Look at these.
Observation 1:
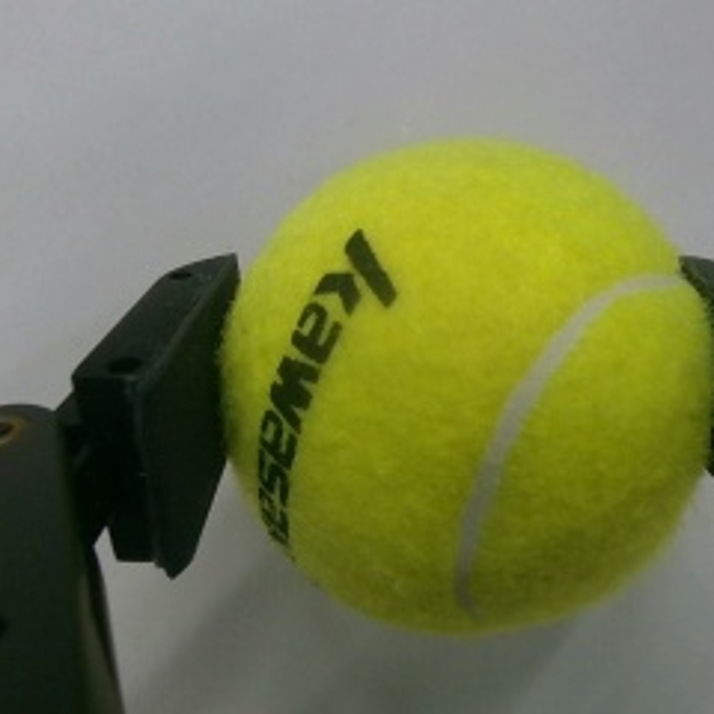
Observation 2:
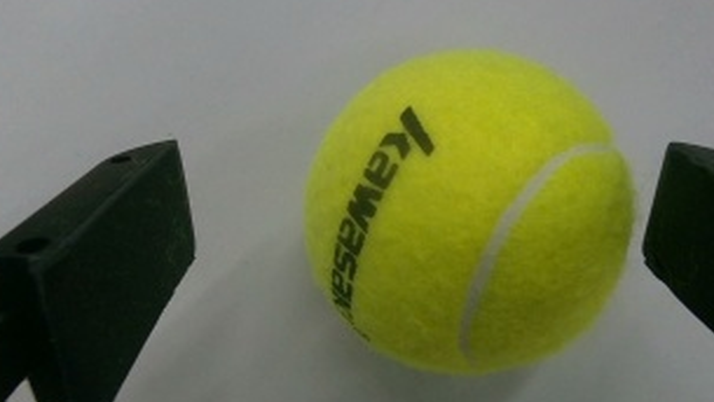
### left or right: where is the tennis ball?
Right

